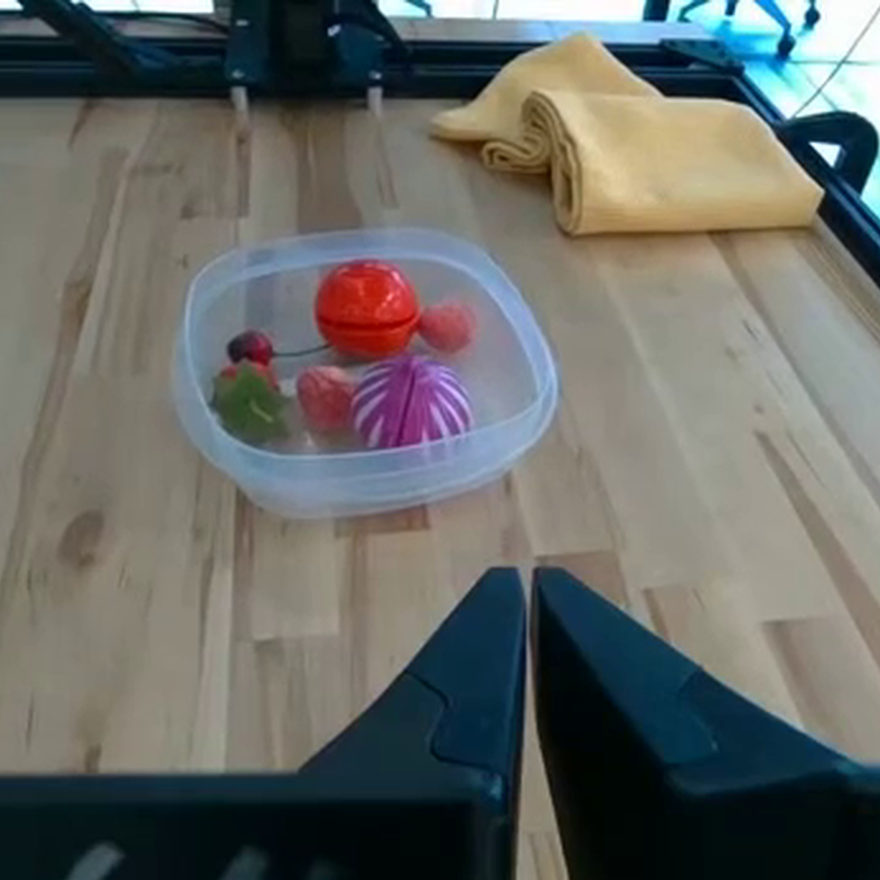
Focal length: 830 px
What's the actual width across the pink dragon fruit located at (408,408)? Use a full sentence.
The physical width of the pink dragon fruit located at (408,408) comes out to 0.05 m.
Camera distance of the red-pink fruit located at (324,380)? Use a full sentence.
Relative to the camera, the red-pink fruit located at (324,380) sits at a depth of 0.40 m.
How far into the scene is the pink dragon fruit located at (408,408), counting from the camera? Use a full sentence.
The pink dragon fruit located at (408,408) sits 0.38 m from the camera.
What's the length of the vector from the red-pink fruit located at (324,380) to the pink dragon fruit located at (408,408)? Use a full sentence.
The red-pink fruit located at (324,380) and the pink dragon fruit located at (408,408) are 0.05 m apart.
